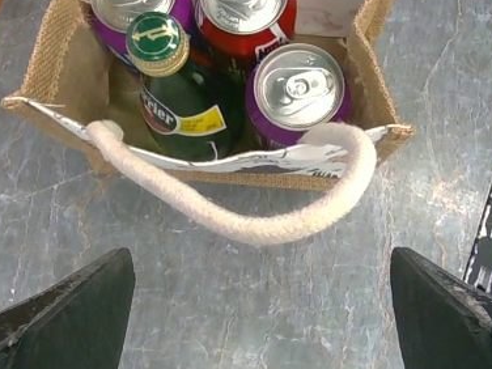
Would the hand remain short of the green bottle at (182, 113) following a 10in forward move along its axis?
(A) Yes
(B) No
B
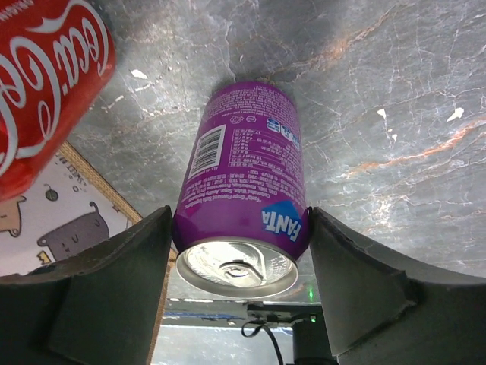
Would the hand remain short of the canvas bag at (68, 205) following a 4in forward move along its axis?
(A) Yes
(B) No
B
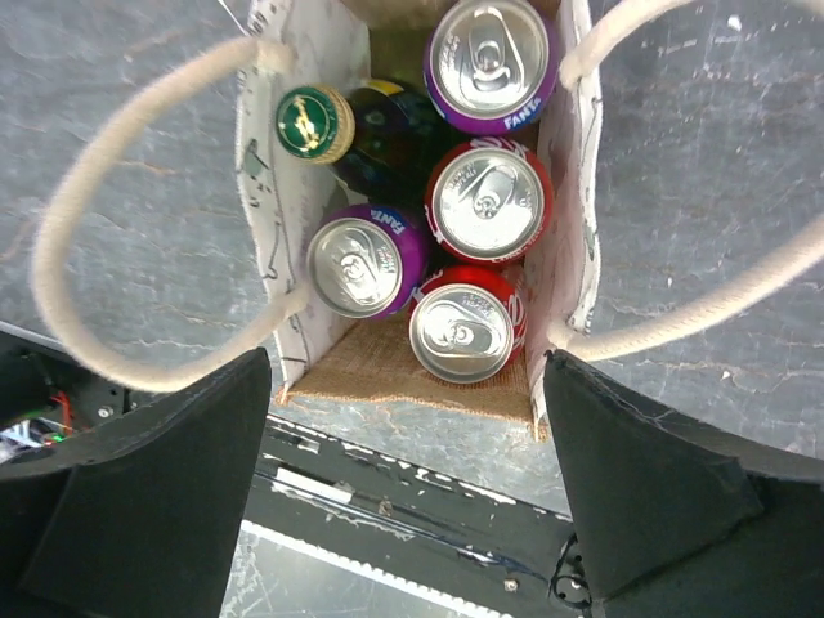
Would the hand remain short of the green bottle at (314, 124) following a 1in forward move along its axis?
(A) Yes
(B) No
A
